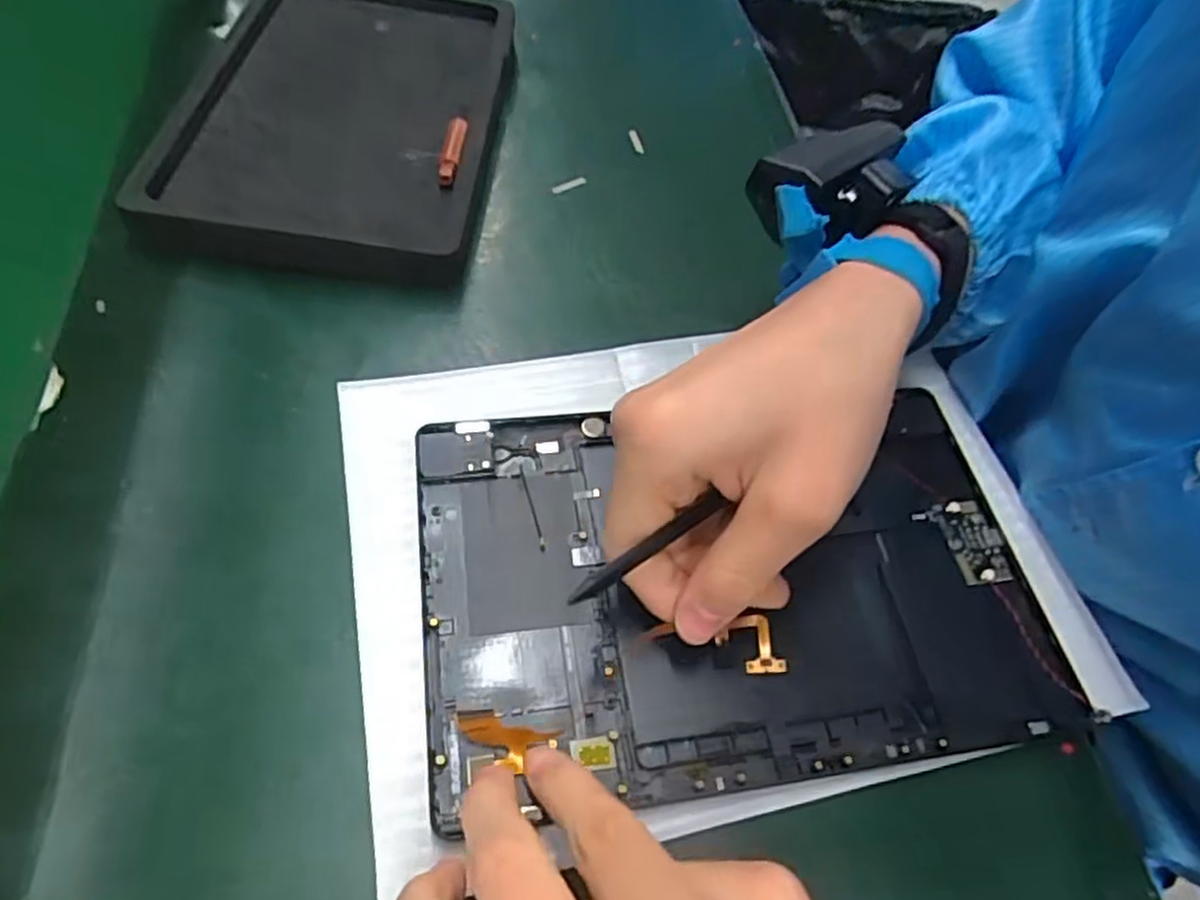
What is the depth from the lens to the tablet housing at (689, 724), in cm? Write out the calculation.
Edge pixels: (429, 774), (1078, 678)
Real span parallel to the image plane ≈ 25.7 cm
Span in pixels = √((1078 - 429)² + (774 - 678)²) = 656 px
Focal length ≈ 740 px
Depth = focal length · real span / span in pixels = 740 · 25.7 / 656 = 29.0 cm
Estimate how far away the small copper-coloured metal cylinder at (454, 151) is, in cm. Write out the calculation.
Edge pixels: (461, 116), (442, 187)
Real span parallel to the image plane ≈ 3.9 cm
Span in pixels = √((461 - 442)² + (187 - 116)²) = 73 px
Depth = focal length · real span / span in pixels = 740 · 3.9 / 73 = 39.5 cm
